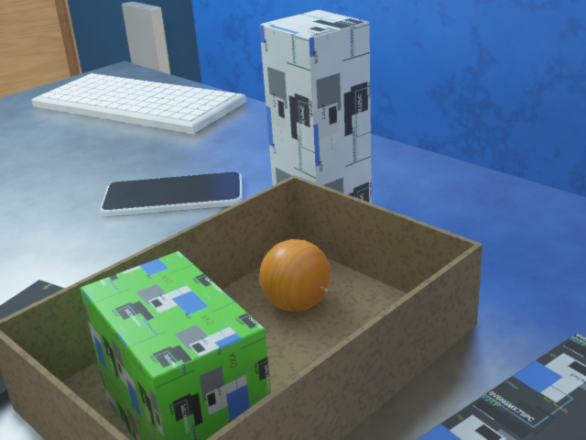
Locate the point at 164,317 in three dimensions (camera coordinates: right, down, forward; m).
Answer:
(-0.079, 0.060, 0.460)

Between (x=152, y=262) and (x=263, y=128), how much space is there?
50.7 centimetres

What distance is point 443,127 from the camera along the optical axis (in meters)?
1.091

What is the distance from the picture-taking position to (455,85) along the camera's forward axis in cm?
104.8

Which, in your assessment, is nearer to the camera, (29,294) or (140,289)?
(140,289)

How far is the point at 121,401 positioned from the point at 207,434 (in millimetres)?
82

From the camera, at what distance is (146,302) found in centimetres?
47.7

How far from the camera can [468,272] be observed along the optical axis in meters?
0.561

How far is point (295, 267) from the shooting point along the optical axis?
0.591 metres

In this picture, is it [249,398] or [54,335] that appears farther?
[54,335]

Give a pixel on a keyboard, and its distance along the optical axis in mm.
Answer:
(141, 103), 1068 mm

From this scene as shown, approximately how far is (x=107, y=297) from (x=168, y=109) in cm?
59.2

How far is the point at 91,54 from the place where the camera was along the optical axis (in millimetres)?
2971

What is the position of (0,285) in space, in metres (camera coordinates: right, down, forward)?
(-0.272, 0.061, 0.695)

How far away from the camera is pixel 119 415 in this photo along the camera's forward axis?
523mm

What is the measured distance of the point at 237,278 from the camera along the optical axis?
671 mm

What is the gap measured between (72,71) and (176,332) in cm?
187.2

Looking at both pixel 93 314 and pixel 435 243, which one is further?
pixel 435 243
